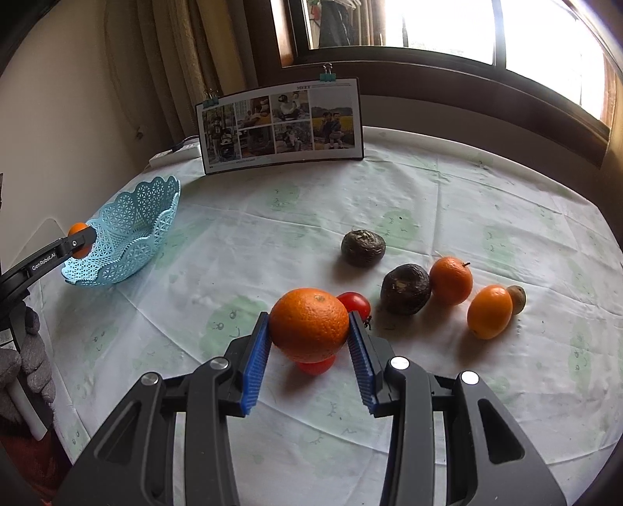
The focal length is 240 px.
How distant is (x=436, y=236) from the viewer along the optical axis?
229mm

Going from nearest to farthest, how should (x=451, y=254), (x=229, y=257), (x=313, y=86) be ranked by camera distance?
(x=451, y=254) → (x=229, y=257) → (x=313, y=86)

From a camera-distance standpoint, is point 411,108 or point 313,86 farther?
point 411,108

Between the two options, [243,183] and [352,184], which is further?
[243,183]

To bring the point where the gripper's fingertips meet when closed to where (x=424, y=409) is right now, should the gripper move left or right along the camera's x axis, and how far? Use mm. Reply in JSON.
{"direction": "right", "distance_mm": 31}

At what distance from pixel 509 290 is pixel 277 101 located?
16.08 inches

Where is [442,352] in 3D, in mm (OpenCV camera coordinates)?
(98, 70, 146)

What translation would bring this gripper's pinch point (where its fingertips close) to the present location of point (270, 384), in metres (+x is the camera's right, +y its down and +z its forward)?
(-0.028, 0.053, 0.020)

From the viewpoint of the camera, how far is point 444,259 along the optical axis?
167 millimetres

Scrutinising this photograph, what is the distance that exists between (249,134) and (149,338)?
349 mm

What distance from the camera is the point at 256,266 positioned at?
0.752 feet

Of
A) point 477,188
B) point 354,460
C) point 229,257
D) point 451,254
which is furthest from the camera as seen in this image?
point 477,188

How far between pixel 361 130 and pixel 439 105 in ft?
1.315

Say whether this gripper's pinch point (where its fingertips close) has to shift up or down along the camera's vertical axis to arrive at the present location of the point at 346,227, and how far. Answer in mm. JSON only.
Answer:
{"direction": "up", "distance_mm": 68}

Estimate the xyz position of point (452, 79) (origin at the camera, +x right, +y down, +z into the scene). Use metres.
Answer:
(0.399, -0.496, 0.440)

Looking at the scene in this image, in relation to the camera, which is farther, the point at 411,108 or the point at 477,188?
the point at 411,108

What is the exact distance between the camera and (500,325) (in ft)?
0.423

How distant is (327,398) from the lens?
13.9cm

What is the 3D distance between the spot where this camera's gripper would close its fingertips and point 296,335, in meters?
0.030

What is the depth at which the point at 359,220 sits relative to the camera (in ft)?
0.854

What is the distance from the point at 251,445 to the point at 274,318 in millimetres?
100

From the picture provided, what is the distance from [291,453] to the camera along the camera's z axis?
0.115m

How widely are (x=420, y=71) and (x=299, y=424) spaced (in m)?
0.789

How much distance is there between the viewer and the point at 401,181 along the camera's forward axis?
0.309 meters

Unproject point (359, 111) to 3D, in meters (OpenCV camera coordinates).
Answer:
(0.080, -0.235, 0.330)

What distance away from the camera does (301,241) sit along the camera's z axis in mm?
245

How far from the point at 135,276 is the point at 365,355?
11.26 inches
